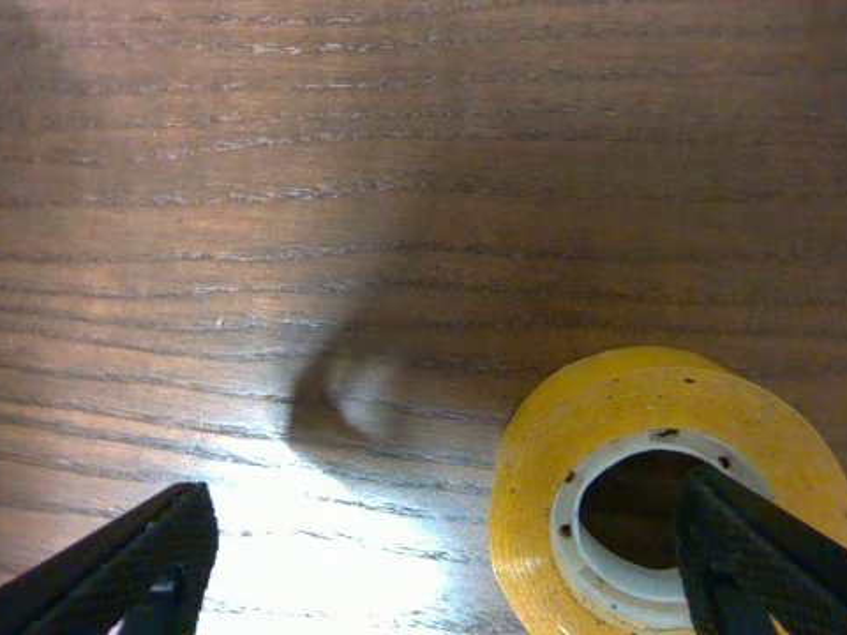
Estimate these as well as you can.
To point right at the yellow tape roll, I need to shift 3 cm right and 2 cm up.
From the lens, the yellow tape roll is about 9 cm away.
